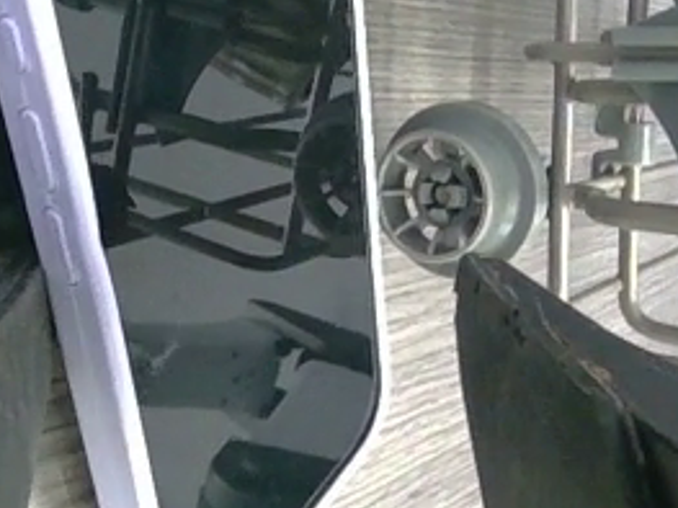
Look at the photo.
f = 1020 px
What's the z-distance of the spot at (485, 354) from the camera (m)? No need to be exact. 0.13
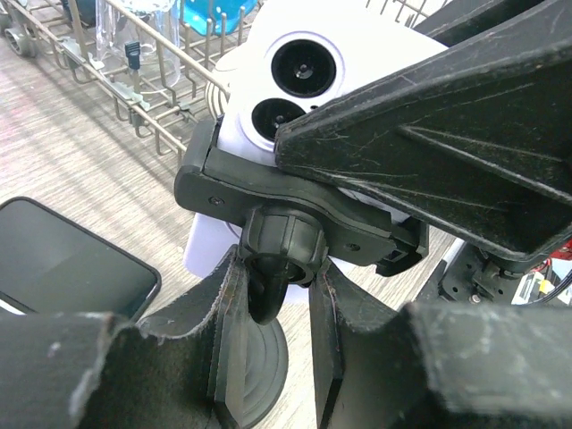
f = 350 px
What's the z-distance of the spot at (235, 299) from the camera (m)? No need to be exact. 0.09
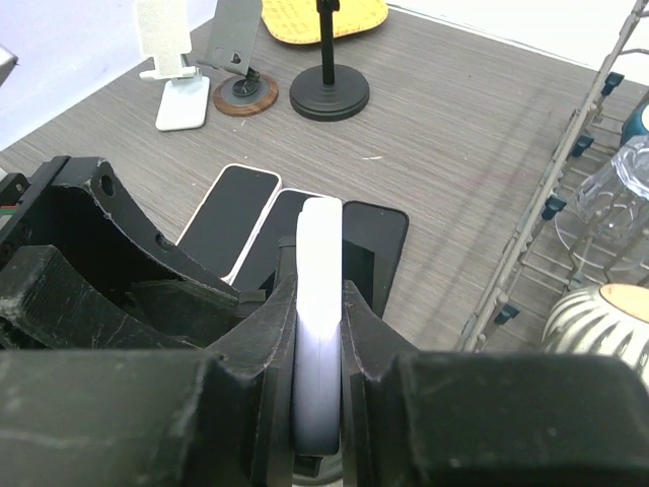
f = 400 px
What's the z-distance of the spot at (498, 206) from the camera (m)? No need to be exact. 0.44
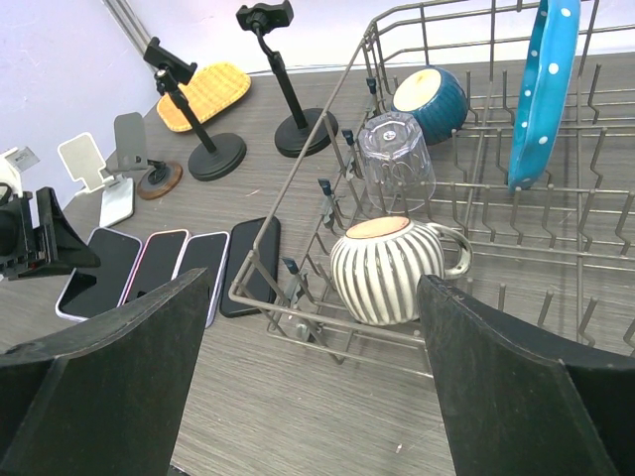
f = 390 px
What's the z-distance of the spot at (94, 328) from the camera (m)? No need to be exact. 0.09
